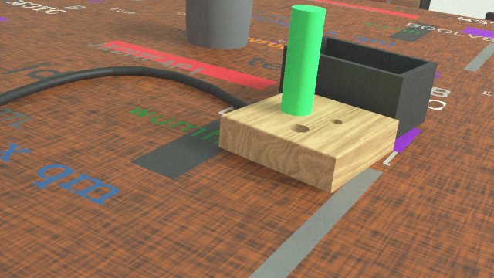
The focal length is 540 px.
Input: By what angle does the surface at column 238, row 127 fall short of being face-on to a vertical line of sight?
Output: About 89 degrees
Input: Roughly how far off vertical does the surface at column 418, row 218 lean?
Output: About 90 degrees
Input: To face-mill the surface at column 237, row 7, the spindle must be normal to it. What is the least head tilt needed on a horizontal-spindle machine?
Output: About 2 degrees
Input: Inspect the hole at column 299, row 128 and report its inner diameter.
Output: About 1.0 centimetres
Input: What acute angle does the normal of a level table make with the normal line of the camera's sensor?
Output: About 66 degrees
